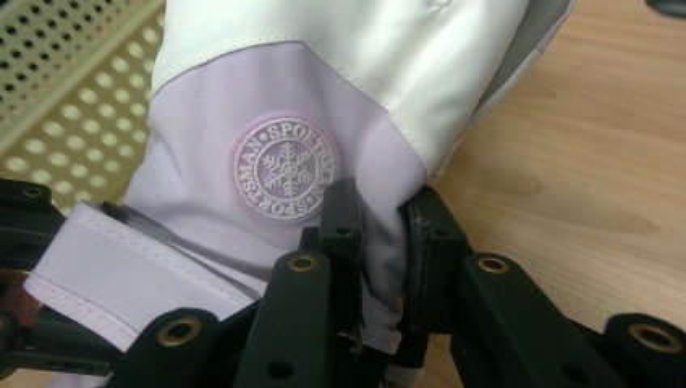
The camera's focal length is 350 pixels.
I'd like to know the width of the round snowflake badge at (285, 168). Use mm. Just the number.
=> 23
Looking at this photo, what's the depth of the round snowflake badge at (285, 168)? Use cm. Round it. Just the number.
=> 9
